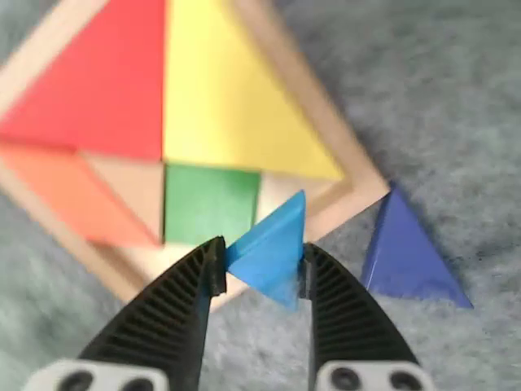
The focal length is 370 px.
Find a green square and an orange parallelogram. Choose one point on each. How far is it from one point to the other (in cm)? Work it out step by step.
Green square: at (210, 204), depth ≈ 15.1 cm
Orange parallelogram: at (58, 183), depth ≈ 15.7 cm
Difference across the image ≈ 6.5 cm
Depth difference = 15.7 − 15.1 = 0.6 cm
Distance = √(difference across the image² + depth difference²) = √(6.5² + 0.6²) = 6.5 cm
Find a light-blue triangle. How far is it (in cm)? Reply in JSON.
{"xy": [269, 248], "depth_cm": 11.1}
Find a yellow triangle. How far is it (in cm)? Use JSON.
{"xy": [228, 106], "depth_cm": 13.4}
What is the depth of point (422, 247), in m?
0.15
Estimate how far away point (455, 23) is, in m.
0.12
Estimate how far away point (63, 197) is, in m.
0.16
